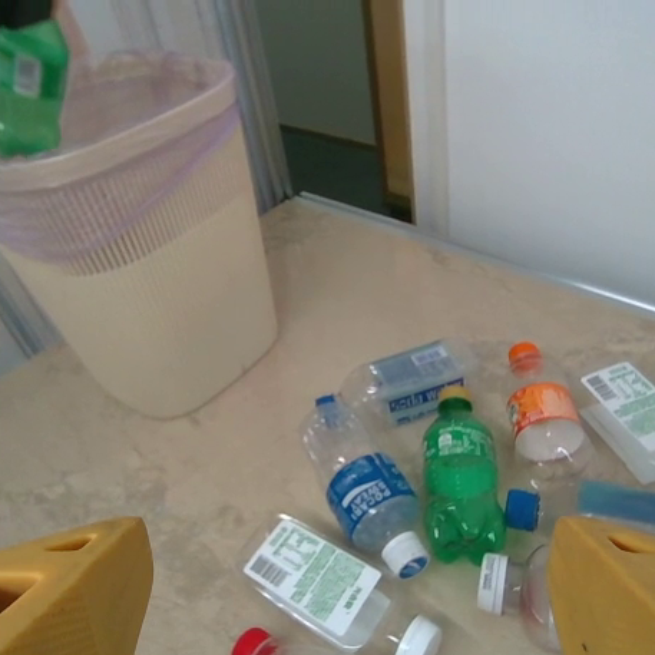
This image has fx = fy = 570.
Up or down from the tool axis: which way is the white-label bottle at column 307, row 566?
Down
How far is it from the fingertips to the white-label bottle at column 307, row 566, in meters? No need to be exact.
0.35 m
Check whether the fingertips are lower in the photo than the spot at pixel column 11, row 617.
No
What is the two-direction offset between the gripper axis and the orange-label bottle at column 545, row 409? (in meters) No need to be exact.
Right: 0.16 m / down: 0.19 m
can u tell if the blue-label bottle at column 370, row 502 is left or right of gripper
Right
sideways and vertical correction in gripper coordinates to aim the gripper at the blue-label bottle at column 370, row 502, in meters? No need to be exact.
Right: 0.02 m / down: 0.23 m
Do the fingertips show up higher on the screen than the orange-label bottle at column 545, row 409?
No
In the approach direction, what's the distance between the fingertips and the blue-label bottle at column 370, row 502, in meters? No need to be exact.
0.26 m
